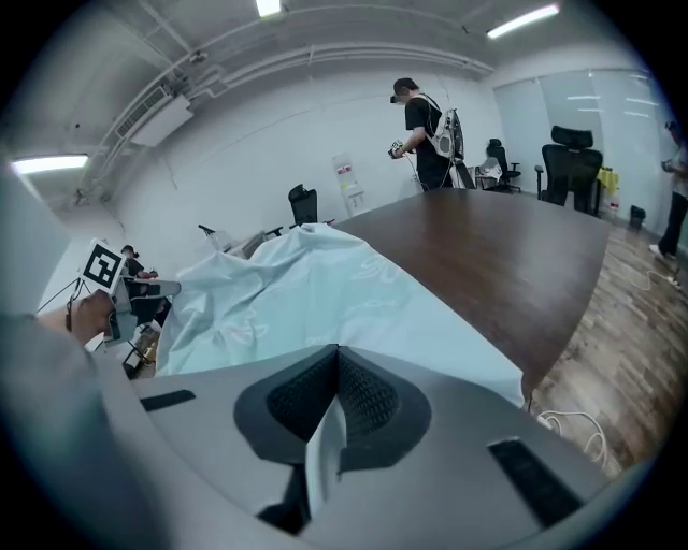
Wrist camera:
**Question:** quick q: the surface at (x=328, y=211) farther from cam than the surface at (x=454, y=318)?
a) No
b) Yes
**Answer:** b

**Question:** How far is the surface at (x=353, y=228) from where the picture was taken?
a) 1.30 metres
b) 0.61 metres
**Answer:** b

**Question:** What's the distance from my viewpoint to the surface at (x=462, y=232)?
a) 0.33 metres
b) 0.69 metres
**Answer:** a

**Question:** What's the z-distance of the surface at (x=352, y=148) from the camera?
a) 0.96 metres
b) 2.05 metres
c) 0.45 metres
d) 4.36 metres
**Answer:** b

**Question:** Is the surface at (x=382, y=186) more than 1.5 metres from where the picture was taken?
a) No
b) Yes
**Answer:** b

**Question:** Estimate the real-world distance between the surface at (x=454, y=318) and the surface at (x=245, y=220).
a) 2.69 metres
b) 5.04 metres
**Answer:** a

